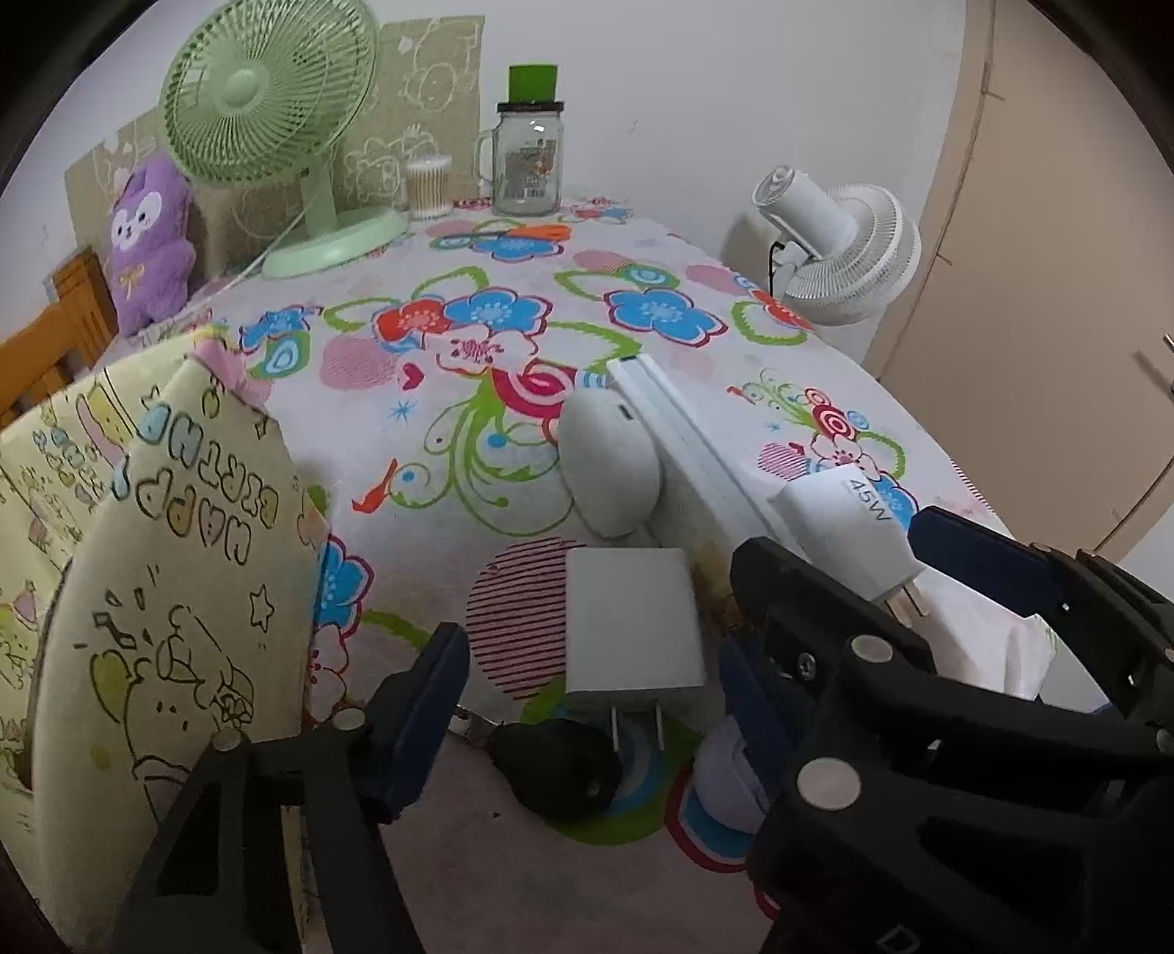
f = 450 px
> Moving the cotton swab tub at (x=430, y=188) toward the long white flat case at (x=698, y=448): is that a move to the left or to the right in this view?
right
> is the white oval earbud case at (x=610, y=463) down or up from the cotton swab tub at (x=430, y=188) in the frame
down
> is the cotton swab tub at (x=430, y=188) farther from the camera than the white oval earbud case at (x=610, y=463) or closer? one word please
farther
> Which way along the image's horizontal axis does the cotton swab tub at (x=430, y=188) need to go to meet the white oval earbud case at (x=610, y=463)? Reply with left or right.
right
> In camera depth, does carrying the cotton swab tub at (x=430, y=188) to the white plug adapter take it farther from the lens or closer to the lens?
closer
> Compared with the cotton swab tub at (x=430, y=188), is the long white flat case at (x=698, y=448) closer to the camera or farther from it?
closer
